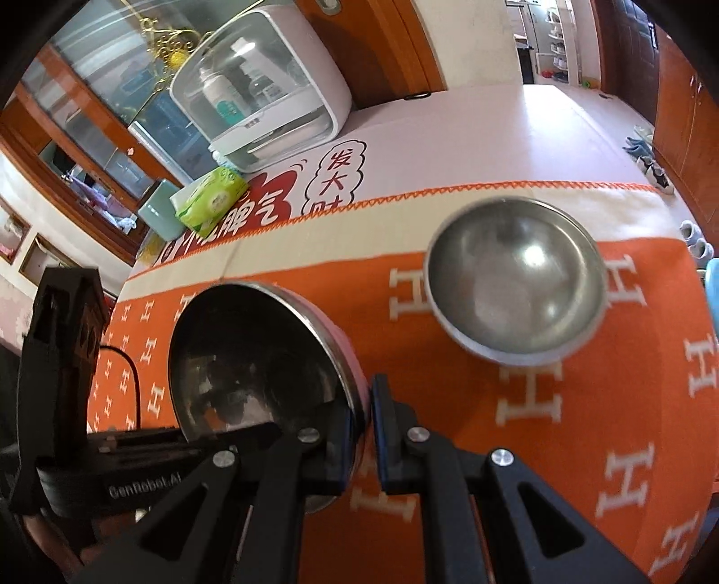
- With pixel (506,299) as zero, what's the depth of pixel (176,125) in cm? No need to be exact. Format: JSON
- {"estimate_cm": 33}
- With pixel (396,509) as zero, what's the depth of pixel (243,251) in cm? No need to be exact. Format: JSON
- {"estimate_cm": 20}
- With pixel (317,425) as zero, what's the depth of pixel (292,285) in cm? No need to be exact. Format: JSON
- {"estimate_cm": 19}
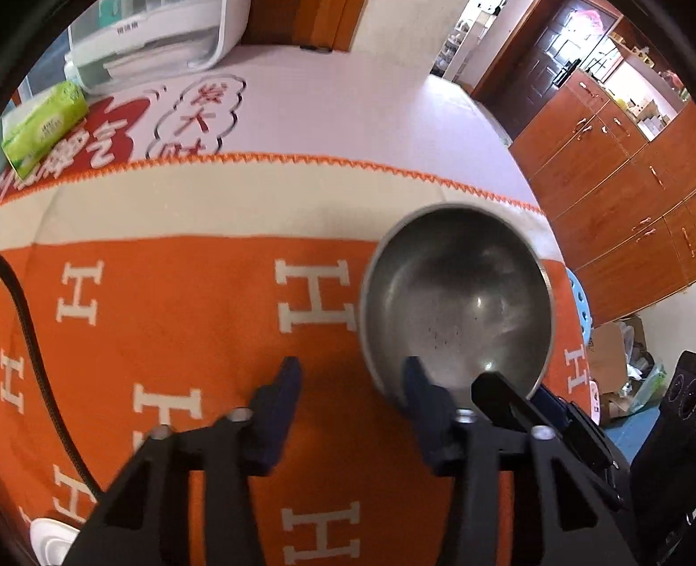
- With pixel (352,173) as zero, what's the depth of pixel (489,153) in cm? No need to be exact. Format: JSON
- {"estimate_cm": 9}
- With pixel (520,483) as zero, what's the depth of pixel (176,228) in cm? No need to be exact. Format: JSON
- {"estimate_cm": 10}
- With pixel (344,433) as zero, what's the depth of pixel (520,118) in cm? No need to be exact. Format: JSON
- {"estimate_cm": 172}
